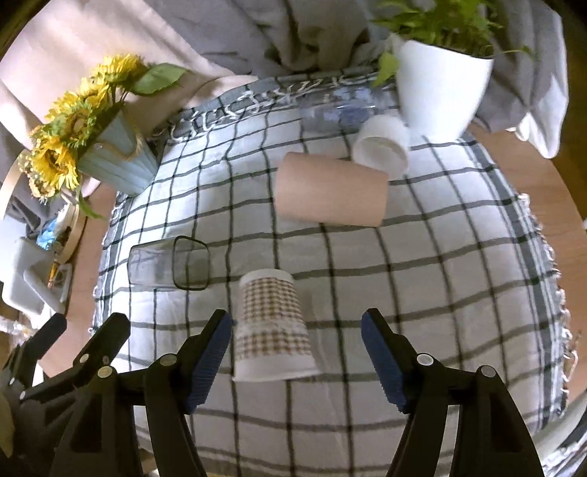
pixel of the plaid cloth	(x=427, y=280)
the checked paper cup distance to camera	167mm
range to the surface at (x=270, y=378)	145mm
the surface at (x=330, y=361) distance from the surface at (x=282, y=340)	68mm
